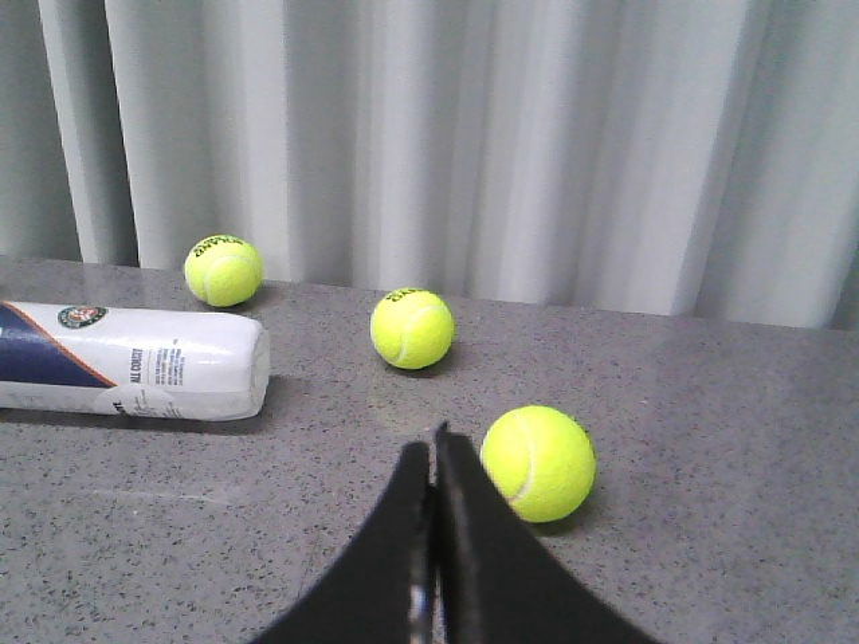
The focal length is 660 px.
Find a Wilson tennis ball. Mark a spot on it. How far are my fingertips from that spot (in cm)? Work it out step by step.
Where the fingertips would meet: at (442, 487), depth ≈ 11.7 cm
Wilson tennis ball: at (538, 456), depth ≈ 36.9 cm
Forward = object depth - fingertip depth = 36.9 - 11.7 = 25.2 cm
Right of the fingertips ≈ 6.0 cm
Down from the fingertips ≈ 5.2 cm
Distance = √(forward² + right² + down²) = √(25.2² + 6.0² + 5.2²) = 26.4 cm
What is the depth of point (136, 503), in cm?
39.3
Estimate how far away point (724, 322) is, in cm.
67.7
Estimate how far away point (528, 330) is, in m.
0.633
